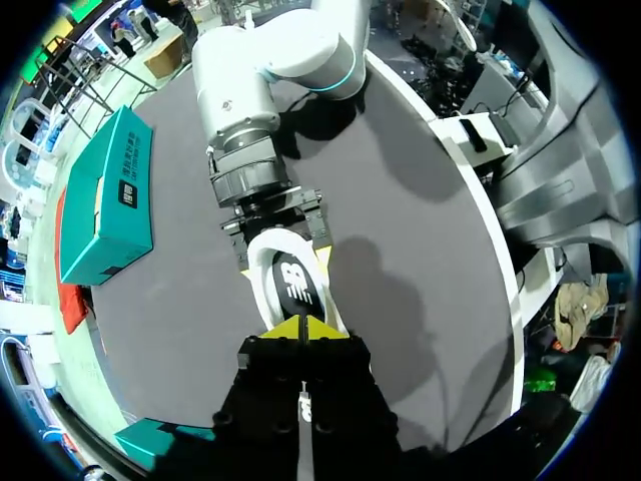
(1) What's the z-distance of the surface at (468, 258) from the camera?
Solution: Somewhere near 289 mm.
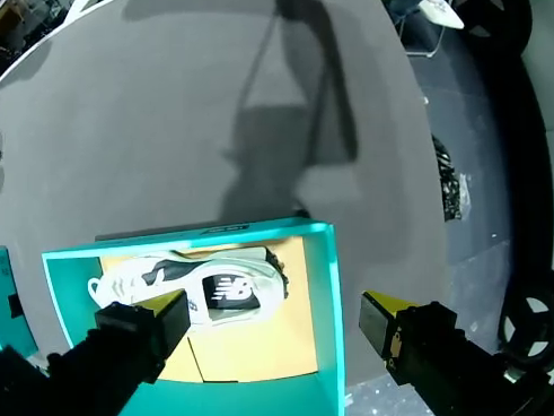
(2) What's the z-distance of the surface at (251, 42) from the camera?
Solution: Somewhere near 355 mm.
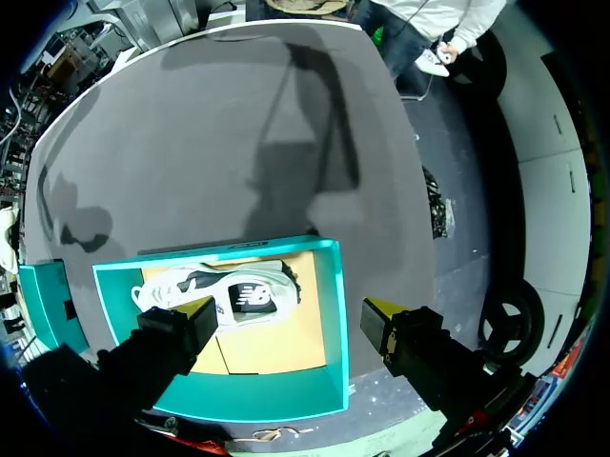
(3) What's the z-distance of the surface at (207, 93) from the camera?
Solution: Somewhere near 338 mm.
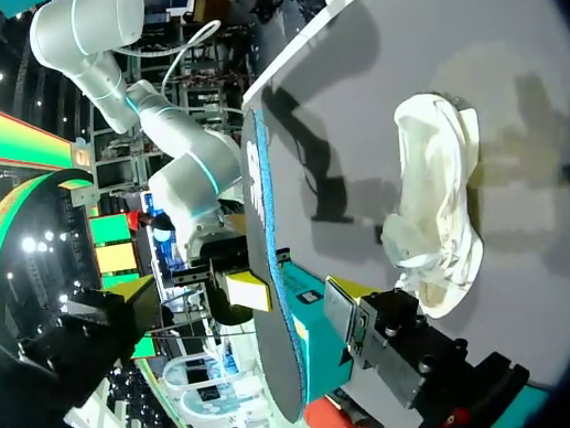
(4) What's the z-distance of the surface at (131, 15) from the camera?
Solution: Somewhere near 175 mm.
